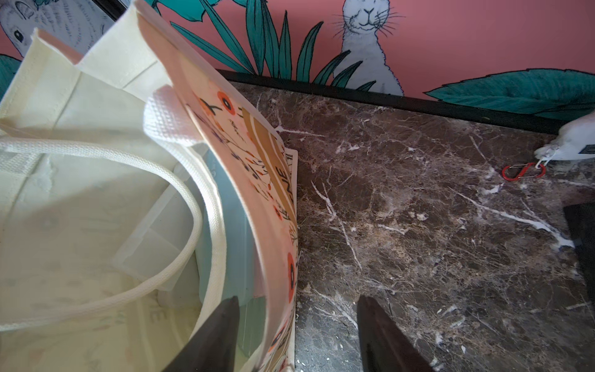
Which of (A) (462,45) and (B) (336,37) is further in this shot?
(B) (336,37)

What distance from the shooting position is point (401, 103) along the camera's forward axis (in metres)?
0.391

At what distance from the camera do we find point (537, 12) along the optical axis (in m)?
0.221

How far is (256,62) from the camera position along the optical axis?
0.458 m

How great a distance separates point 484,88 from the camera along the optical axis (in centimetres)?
32.0

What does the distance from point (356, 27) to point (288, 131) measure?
0.654ft

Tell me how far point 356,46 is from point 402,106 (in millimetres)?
135

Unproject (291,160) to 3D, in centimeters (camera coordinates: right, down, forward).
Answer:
(-0.6, -5.7, 41.9)

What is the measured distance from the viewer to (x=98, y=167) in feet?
0.652

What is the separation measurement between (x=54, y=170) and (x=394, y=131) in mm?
443

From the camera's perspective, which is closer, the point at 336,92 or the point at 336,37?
the point at 336,37

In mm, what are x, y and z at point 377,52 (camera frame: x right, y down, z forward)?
(132, -206, 332)

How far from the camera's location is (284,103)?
45.3 cm

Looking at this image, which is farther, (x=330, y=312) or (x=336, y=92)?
(x=336, y=92)

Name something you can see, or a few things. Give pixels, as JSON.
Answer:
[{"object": "cream loop handle", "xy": [196, 216]}]

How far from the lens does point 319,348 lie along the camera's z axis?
337 mm

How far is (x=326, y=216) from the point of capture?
0.378m

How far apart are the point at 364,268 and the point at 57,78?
39.5 cm
